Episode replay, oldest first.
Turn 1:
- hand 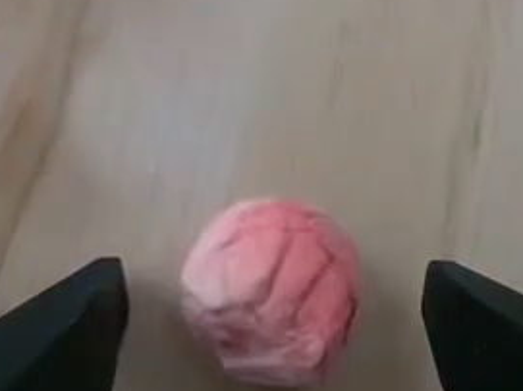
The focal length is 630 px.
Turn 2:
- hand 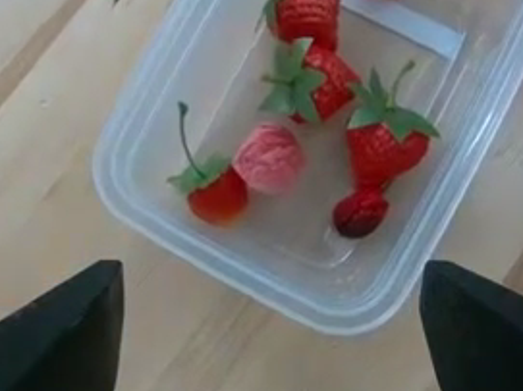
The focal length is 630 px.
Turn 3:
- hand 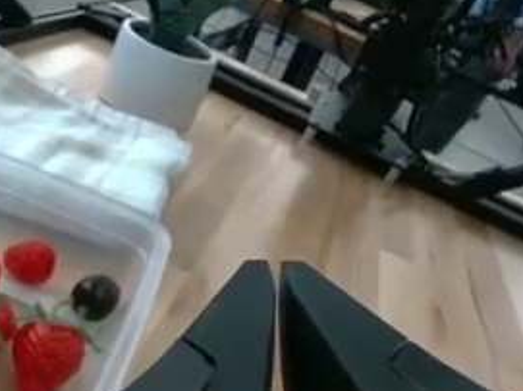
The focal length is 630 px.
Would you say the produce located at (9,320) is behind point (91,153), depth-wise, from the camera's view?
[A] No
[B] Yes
[A]
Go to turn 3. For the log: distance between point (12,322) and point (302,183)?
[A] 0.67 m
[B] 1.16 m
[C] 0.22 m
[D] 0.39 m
[D]
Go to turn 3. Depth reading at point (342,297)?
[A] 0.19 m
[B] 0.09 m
[B]
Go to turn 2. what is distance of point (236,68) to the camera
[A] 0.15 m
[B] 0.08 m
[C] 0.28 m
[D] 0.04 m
[C]
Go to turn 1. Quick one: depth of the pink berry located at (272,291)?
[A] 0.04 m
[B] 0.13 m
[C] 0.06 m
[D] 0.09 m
[D]
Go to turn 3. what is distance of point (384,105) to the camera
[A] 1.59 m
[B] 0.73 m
[B]
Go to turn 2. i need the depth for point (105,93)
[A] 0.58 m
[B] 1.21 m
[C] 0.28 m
[C]
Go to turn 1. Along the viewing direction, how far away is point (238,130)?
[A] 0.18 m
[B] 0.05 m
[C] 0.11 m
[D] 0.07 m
[C]
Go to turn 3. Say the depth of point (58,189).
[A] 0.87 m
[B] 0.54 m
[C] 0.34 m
[C]
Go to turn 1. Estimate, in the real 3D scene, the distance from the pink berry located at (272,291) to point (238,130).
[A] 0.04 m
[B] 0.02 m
[A]
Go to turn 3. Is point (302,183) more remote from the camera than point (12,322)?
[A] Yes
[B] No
[A]
